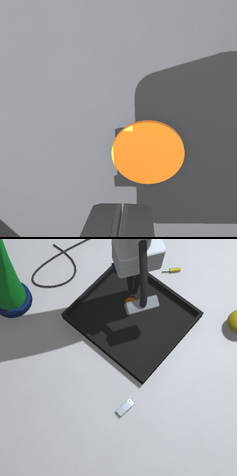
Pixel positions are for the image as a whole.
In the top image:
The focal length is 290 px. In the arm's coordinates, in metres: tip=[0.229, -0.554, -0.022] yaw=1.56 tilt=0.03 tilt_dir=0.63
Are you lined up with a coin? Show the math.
Coin: pixel (148, 151)
Going straight down, the gripper lands at: (126, 183)
Gap right in the picture ~ 0.009 m
Gap up in the picture ~ 0.016 m
Picture right, in the arm's axes = (cos(yaw), sin(yaw)) = (cos(1.56), sin(1.56)) = (0.011, 1.000)
Picture up, in the arm's axes = (-sin(yaw), cos(yaw)) = (-1.000, 0.011)
Move = gap right * picture right + gap up * picture up = 0.009 * (0.011, 1.000) + 0.016 * (-1.000, 0.011) = (-0.016, 0.009) m
Goal = tip + move = (0.229, -0.554) + (-0.016, 0.009) = (0.213, -0.545) m
Length of the move = sqrt((-0.016)**2 + 0.009**2) = 0.018 m
Lined up (within 0.02 m)? 0.018 < 0.02, so yes
